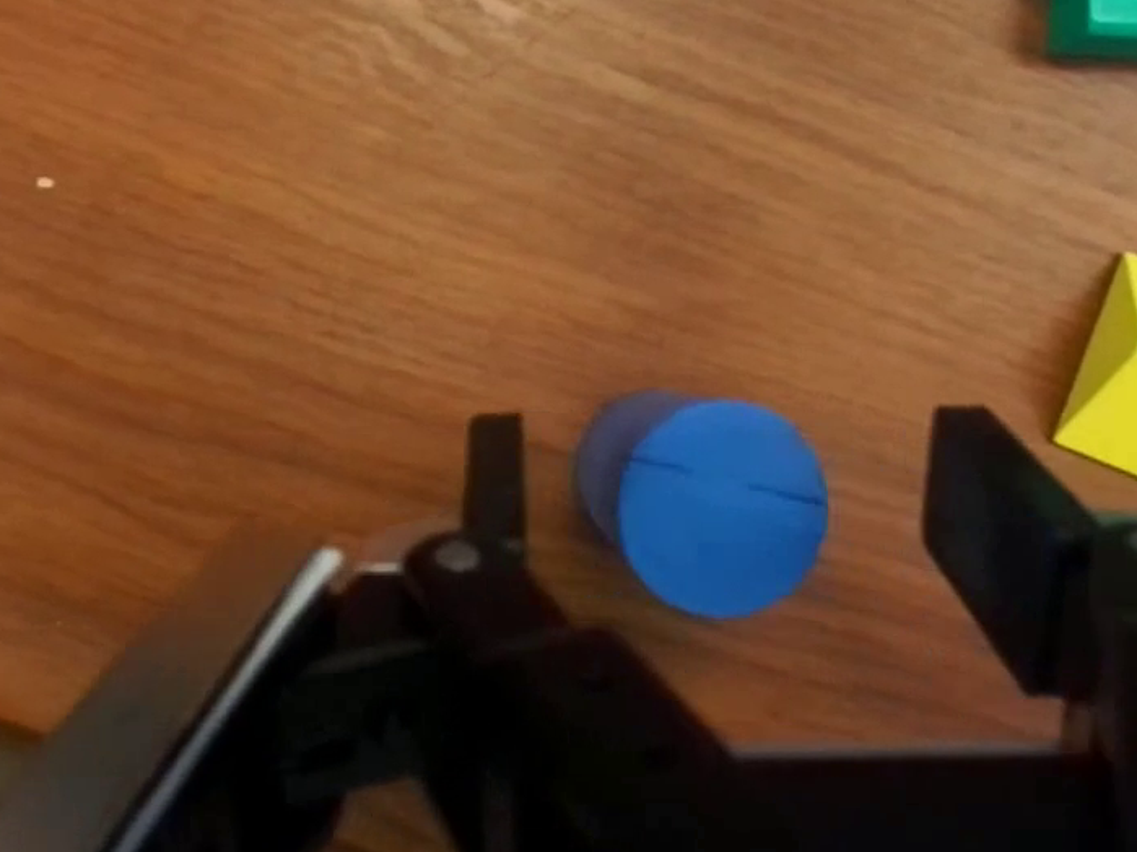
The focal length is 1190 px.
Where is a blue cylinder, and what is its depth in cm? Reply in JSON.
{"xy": [697, 472], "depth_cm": 16.1}
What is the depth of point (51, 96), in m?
0.22
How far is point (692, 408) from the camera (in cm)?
16.3
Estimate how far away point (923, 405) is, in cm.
22.5
